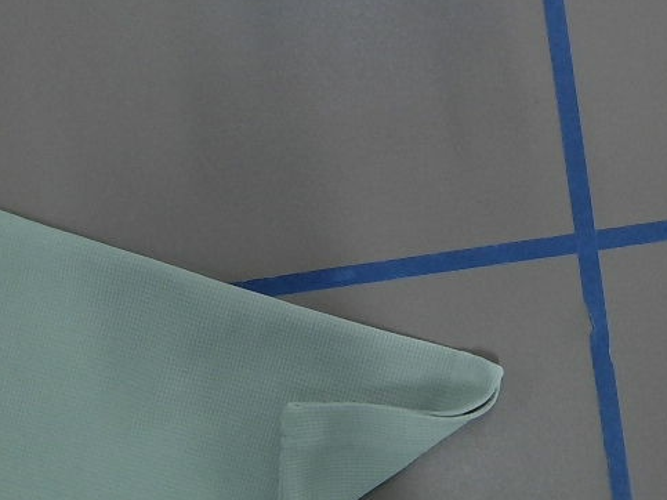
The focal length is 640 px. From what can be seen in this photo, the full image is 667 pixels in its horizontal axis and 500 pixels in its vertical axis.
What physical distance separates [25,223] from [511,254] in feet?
0.803

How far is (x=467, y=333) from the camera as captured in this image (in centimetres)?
31.6

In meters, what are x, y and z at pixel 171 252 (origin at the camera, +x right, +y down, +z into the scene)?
(-0.081, 0.001, 0.329)

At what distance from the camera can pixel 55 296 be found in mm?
334

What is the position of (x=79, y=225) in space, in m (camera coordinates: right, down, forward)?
(-0.128, -0.013, 0.333)

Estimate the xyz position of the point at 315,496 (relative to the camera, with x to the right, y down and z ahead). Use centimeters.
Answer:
(-0.8, 12.1, 32.1)

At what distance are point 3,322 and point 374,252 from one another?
192 millimetres

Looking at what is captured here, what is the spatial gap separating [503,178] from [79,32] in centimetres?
22.6

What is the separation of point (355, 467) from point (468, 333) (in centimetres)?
8.7

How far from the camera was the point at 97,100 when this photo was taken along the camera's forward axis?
1.076 ft

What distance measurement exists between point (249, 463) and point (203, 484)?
1.00 inches

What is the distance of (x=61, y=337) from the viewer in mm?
335

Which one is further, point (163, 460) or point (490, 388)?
point (163, 460)

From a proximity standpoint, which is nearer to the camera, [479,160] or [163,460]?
[479,160]

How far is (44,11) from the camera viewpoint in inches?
12.93

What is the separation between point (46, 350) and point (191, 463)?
0.093 meters

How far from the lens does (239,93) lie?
0.321m

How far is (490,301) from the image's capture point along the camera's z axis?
0.313 meters

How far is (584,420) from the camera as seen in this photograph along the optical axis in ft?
1.022

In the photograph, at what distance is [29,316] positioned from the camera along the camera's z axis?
0.336 meters

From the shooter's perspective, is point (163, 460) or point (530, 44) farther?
point (163, 460)
